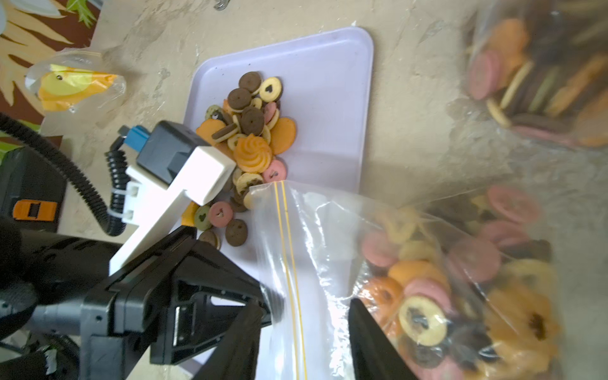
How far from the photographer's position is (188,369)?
246 mm

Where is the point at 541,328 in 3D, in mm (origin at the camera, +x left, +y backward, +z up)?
(-126, -112, -68)

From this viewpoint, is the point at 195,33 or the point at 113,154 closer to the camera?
the point at 113,154

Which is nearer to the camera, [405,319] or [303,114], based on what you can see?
[405,319]

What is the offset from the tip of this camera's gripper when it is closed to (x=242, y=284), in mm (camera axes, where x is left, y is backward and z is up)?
(44, -59, -14)

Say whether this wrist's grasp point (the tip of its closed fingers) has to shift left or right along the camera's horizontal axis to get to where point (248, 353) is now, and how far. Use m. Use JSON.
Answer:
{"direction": "left", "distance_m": 0.020}

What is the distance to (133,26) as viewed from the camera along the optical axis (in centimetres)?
47.2

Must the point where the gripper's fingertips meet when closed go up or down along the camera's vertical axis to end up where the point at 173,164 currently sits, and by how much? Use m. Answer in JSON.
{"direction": "up", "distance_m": 0.064}

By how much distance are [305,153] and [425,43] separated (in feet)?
0.512

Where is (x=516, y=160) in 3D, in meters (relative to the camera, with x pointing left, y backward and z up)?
(-0.169, -0.168, 0.022)

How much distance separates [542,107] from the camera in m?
0.137

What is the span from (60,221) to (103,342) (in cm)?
54.6

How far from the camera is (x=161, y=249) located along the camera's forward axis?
15.5cm

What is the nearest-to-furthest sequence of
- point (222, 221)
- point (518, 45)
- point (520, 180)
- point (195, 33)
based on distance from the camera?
point (518, 45), point (520, 180), point (222, 221), point (195, 33)

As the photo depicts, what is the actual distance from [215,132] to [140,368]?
12.51 inches

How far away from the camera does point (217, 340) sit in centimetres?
15.3

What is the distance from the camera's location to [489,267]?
0.428ft

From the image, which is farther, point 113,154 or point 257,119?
point 257,119

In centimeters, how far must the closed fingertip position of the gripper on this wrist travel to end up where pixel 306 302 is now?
6.5

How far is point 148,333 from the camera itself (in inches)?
5.18

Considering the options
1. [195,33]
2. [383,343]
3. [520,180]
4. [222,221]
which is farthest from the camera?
[195,33]

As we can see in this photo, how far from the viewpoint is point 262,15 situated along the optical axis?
311mm

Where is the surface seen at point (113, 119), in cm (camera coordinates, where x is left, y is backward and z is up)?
(39.0, -43.8, 13.4)

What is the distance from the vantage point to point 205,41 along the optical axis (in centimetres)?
35.6

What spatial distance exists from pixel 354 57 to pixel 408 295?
0.223 metres

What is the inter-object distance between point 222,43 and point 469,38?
0.324 m

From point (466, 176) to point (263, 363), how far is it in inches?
10.01
